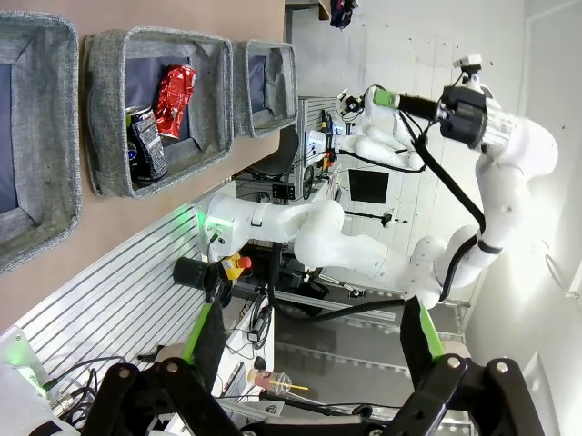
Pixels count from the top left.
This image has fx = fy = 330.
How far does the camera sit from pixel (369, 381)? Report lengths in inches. Its depth is about 114.6 inches.
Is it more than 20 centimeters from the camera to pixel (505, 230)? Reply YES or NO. YES.
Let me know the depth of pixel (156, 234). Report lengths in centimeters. Looks like 77.0 centimeters.
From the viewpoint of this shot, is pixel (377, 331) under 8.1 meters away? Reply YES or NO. YES.
